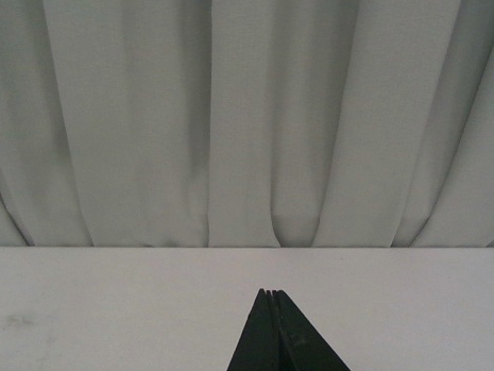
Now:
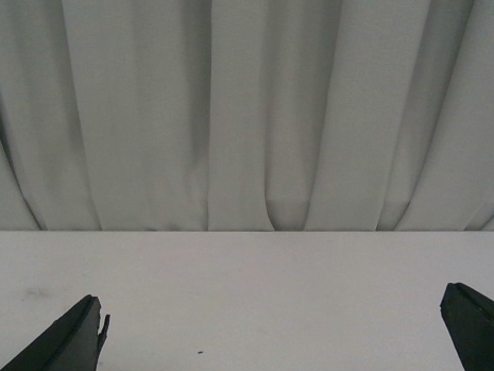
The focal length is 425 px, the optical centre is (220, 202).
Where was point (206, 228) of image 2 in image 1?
[206, 244]
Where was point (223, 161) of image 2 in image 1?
[225, 174]
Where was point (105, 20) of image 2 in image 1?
[91, 19]
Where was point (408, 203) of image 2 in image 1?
[427, 218]
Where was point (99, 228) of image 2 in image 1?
[90, 244]
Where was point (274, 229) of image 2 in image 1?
[280, 245]
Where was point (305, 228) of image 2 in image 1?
[314, 244]
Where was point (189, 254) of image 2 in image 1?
[188, 274]
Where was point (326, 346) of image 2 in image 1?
out of view
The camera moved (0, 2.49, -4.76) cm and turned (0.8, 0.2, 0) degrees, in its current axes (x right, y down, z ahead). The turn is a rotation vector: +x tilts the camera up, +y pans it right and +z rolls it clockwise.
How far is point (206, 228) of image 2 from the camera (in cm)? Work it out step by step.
Match in image 1: (206, 244)
Lens distortion: small
With the camera's turn undone = (206, 244) rotated by (-0.8, -0.2, 0) degrees = (204, 250)
Parallax in y = 250 - 228 = 22 px
Pixels from centre = 250 - 202 = 48 px
Depth = (focal length × move down - pixels from centre × move ahead) / parallax = (425 × 2.49 - 48 × (-4.76)) / 22 = (1058.25 - (-228.48)) / 22 = 1286.73 / 22 = 58.5 cm
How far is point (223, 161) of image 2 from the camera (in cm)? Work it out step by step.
Match in image 1: (225, 174)
Lens distortion: small
With the camera's turn undone = (225, 174) rotated by (-0.8, -0.2, 0) degrees = (224, 180)
Parallax in y = 180 - 161 = 19 px
Pixels from centre = 180 - 202 = -22 px
Depth = (focal length × move down - pixels from centre × move ahead) / parallax = (425 × 2.49 - (-22) × (-4.76)) / 19 = (1058.25 - 104.72) / 19 = 953.53 / 19 = 50.2 cm
